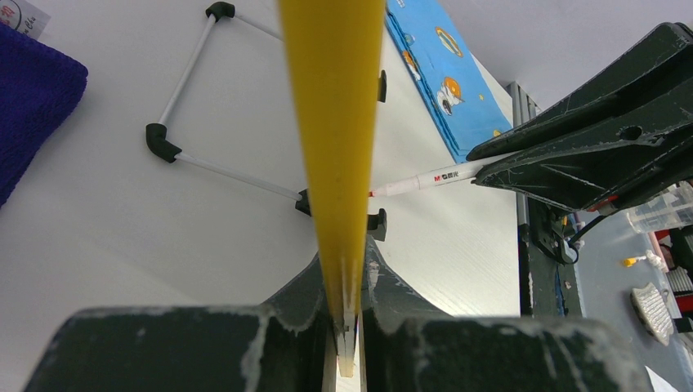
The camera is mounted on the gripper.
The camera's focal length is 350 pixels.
**Question:** Quick one: pixel (320, 155) nearer the lens than pixel (414, 22)? Reply YES or NO.
**Answer:** YES

**Question:** How much is the distance from pixel (320, 155) to pixel (16, 345) in centimeters?
**Answer:** 17.2

**Question:** How far is pixel (23, 256) located from pixel (218, 60) in centimeters?
**Answer:** 17.7

**Question:** Give me the range from the camera to pixel (78, 308). Report lengths in centimeters.
**Answer:** 15.8

**Question:** Measure pixel (78, 308) to pixel (414, 22), straight line. Report lengths in centimeters.
**Answer:** 50.0

**Question:** Pixel (218, 60) — depth in centimeters?
**Answer:** 26.6

